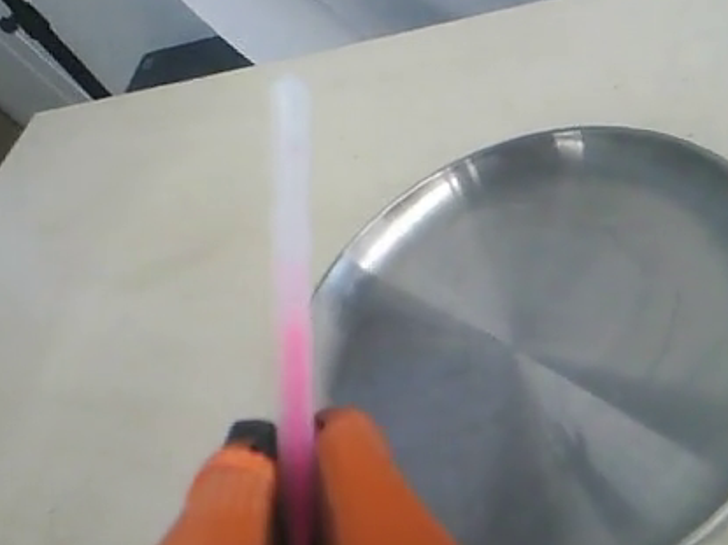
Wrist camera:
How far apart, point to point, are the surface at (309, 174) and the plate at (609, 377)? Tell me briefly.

approx 0.273 m

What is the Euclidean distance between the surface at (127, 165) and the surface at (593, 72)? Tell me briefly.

The distance is about 0.413 m.

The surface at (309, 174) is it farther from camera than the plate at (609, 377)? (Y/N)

Y

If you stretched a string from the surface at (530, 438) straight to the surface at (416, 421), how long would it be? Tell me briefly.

Roughly 0.060 m in a straight line.

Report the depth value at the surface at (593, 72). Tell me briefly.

Estimated at 0.507 m.

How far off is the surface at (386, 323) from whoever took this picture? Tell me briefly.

I'd say 0.477 m.

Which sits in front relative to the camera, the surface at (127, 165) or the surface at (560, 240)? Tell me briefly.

That would be the surface at (560, 240).

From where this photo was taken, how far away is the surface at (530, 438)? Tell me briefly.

About 0.395 m from the camera.

